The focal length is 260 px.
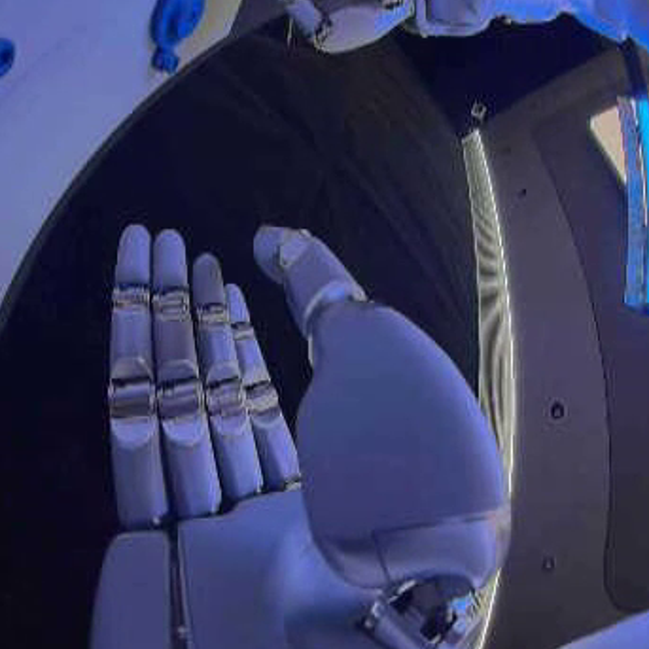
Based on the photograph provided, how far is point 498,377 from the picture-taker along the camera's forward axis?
145.8 cm

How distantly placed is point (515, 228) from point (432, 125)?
3.048ft

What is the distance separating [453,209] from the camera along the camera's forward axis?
166.6 cm

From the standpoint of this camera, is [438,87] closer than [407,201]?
No

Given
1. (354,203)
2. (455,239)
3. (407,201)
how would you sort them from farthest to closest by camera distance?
(455,239), (407,201), (354,203)

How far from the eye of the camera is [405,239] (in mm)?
1160

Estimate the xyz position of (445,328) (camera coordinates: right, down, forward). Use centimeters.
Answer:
(66.0, 1.2, 131.1)

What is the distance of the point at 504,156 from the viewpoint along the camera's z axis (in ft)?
6.181

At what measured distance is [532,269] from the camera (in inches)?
58.82

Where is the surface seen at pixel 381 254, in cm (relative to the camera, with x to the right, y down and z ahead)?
(23.1, -22.7, 101.2)

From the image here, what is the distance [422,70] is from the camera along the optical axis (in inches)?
75.05

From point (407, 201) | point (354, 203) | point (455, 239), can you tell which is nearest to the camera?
point (354, 203)

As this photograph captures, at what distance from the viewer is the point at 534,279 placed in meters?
1.466

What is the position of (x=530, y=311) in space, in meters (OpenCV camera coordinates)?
(1.431, -0.088, 1.450)

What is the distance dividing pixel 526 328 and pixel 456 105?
1.929 metres

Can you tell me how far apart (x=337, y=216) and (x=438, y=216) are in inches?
36.17

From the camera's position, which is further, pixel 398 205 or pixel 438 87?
pixel 438 87

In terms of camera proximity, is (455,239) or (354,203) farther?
(455,239)

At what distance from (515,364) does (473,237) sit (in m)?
0.892

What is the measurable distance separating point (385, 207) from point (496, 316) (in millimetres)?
1149

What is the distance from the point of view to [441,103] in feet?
6.950

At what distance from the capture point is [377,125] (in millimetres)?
1169

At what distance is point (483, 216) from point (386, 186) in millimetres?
1356
